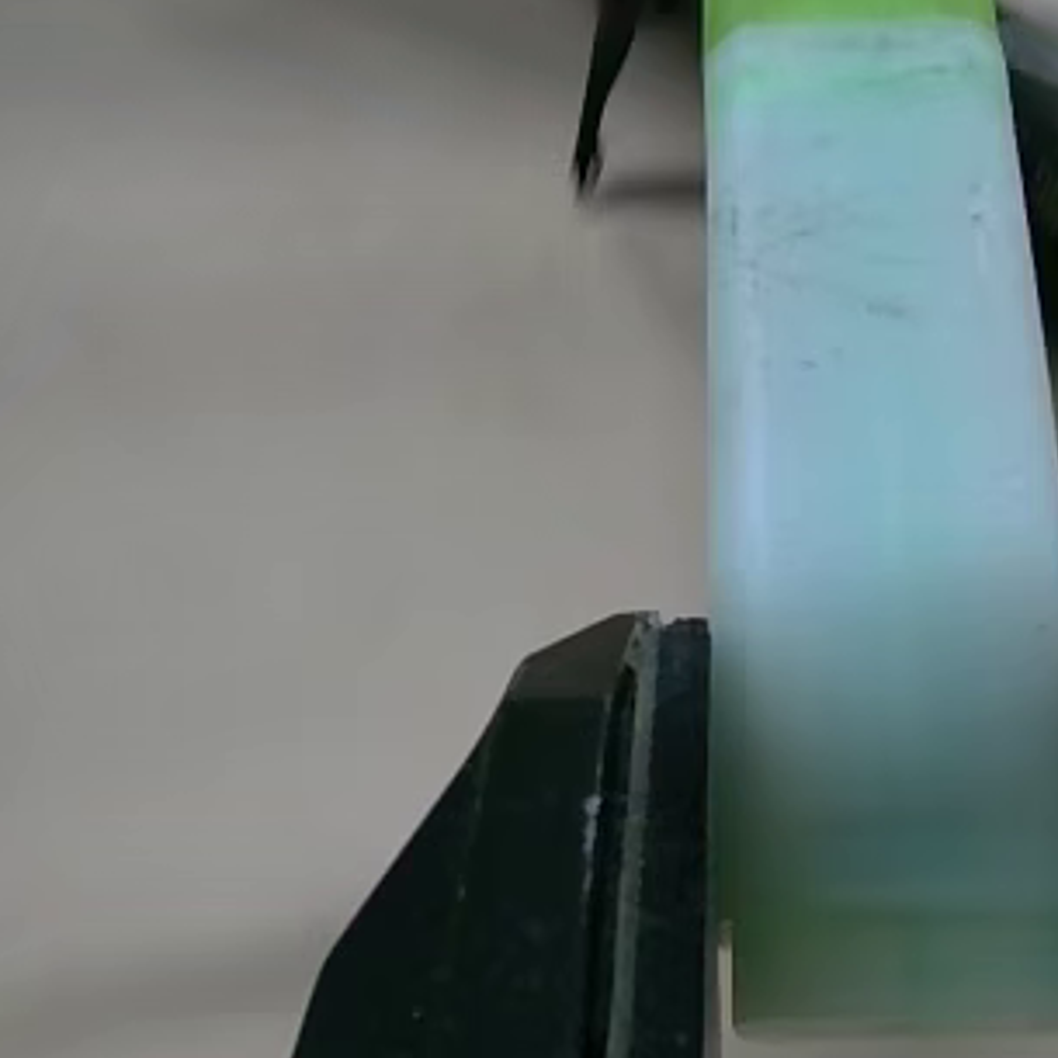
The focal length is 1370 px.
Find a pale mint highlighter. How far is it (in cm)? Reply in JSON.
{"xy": [910, 834], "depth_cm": 8.2}
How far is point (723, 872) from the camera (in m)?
0.082
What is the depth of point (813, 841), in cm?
8.2
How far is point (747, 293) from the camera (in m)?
0.100
